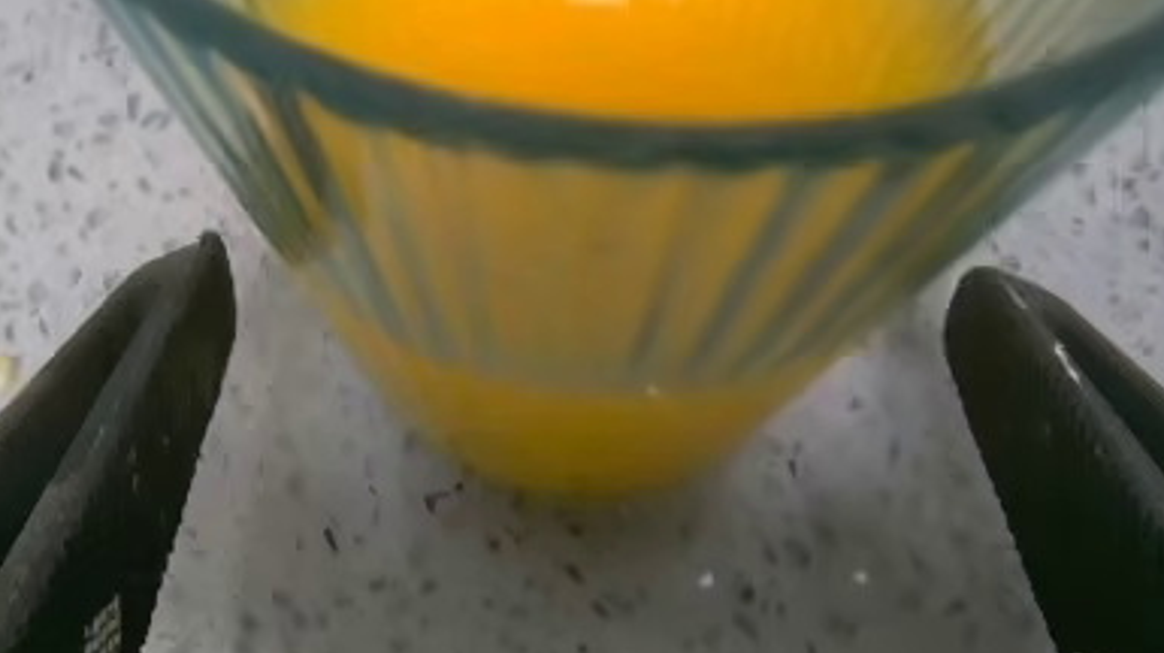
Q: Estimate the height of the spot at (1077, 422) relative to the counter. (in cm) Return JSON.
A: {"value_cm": 5.3}
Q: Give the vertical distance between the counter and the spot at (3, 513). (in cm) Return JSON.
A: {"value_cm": 5.8}
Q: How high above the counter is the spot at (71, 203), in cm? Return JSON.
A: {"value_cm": 0.0}
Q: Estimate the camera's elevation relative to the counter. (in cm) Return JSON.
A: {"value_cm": 14.5}
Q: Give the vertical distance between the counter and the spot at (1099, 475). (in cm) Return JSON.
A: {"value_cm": 5.5}
